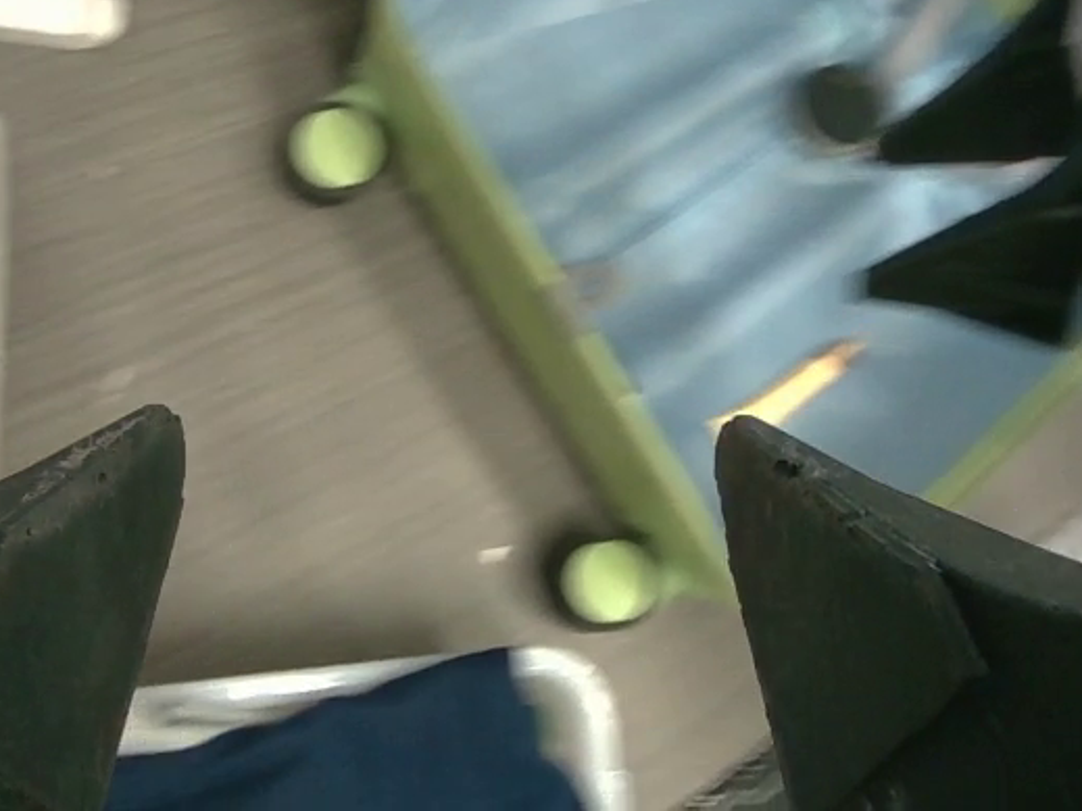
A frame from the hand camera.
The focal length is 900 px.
1. Relative to the wheel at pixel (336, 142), is steering to the right a move toward or away from it?
Away from.
2. Pulling the wheel toward the side edge of the photo it's farthest from: left or right?
Right.
